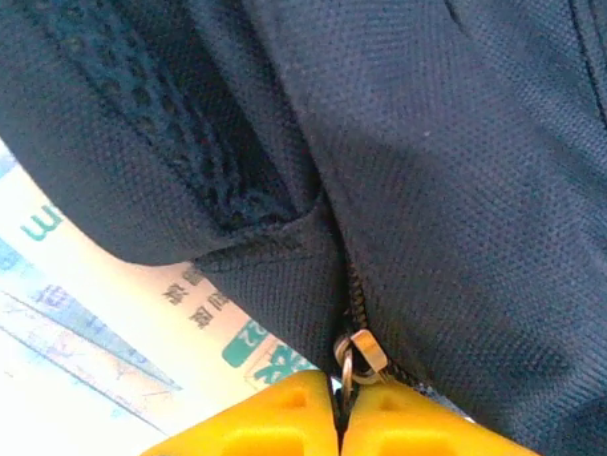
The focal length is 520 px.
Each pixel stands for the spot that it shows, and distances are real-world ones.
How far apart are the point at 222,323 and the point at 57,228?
3.9 cm

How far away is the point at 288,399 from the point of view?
0.081 metres

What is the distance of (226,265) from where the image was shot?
0.090 m

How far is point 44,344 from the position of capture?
0.362 feet

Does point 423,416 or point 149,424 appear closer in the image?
point 423,416

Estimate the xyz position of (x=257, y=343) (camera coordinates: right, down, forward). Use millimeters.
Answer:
(-10, 25, 116)

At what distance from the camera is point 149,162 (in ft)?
0.263

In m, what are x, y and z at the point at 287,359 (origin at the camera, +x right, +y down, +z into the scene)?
(-0.003, 0.029, 0.118)

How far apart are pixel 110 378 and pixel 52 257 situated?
0.091ft

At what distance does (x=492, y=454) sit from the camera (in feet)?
0.212

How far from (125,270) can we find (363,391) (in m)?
0.057

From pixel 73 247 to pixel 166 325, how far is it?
25 millimetres

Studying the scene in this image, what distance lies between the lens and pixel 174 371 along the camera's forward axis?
0.375 ft

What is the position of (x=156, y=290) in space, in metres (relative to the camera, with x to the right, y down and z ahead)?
(-0.031, 0.013, 0.112)

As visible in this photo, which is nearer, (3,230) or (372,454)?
(372,454)

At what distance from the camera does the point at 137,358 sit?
0.371ft

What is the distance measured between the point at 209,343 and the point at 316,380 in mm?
35

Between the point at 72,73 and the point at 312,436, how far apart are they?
6.2 cm

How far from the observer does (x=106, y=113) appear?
0.259 feet

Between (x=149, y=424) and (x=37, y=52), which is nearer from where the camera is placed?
(x=37, y=52)

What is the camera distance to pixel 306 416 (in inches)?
2.96
